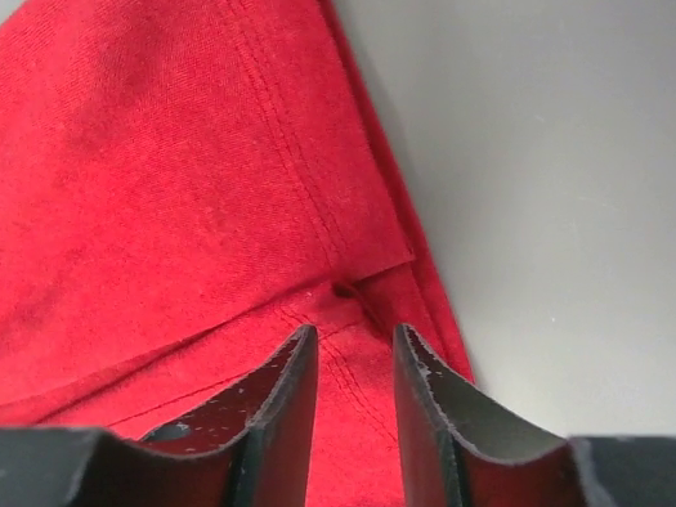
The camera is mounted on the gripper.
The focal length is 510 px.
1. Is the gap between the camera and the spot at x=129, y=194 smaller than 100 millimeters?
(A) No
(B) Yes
(A)
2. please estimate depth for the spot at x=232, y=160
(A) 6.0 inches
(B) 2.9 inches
(A)
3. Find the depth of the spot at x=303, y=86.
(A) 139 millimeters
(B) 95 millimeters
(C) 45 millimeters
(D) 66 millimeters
(A)
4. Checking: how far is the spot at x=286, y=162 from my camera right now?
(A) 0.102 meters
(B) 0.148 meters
(B)
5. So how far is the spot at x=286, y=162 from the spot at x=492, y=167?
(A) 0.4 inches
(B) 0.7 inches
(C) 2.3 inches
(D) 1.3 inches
(C)
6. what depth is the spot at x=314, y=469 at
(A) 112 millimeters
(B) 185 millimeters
(B)
